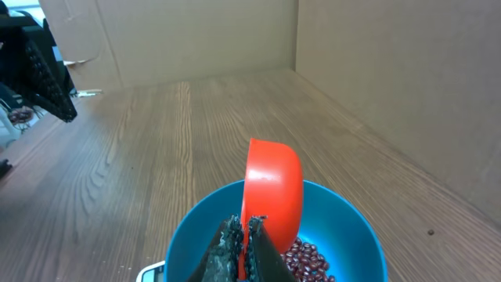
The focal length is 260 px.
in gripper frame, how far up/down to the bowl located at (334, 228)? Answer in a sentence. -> The TCP, moving up or down in the gripper's frame to center on the bowl located at (334, 228), needs to go 4.3 inches down.
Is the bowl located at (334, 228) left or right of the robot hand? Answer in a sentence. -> To reach the bowl, the hand has to go right.
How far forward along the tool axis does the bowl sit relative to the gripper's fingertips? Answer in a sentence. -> For the fingertips to be even with the bowl, the arm must advance 4.6 inches.
